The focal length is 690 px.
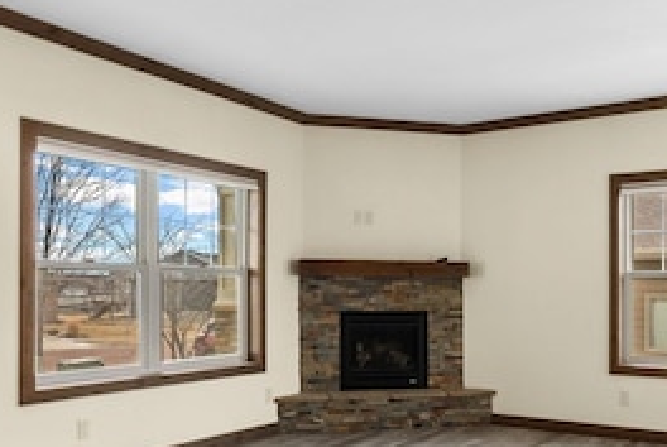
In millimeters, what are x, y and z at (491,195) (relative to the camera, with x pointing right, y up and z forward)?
(1457, 231, 6191)

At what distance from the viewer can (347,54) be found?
15.7 feet

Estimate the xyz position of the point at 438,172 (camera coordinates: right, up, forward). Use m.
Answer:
(1.00, 0.44, 6.41)

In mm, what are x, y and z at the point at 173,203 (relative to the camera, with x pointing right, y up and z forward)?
(-1141, 107, 5335)

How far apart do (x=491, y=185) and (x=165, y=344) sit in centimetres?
311

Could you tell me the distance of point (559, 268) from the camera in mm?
5699

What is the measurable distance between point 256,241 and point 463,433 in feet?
7.76

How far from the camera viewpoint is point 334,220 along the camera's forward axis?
6.23 m

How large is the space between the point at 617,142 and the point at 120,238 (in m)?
3.89

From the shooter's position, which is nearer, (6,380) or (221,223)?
(6,380)

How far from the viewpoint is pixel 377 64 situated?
4.95 metres

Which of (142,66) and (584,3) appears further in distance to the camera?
(142,66)

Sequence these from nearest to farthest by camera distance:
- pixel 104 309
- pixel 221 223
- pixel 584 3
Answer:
pixel 584 3
pixel 104 309
pixel 221 223

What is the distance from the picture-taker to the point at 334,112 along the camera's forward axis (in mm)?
6226

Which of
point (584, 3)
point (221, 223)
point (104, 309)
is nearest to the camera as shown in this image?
point (584, 3)

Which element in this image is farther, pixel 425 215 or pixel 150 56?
pixel 425 215

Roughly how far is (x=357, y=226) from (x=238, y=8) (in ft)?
8.31

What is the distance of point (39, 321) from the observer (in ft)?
14.7

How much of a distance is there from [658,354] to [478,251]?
5.99ft

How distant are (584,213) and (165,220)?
3.33m

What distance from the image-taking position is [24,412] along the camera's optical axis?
4142 mm

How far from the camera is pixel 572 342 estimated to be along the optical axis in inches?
218

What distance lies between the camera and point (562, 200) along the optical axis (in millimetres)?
5755
